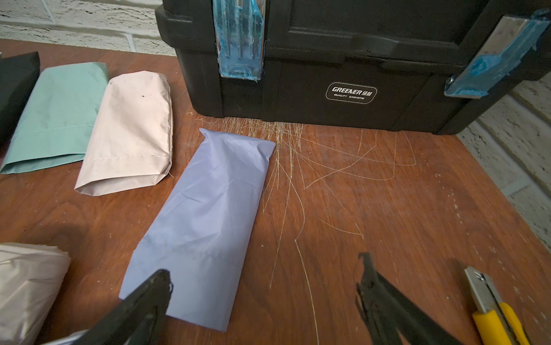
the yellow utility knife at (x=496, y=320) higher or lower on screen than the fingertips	Lower
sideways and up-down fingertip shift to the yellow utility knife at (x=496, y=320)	Right 16.9 cm, down 6.9 cm
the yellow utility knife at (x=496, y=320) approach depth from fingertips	2.1 cm
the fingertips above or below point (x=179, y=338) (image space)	Above
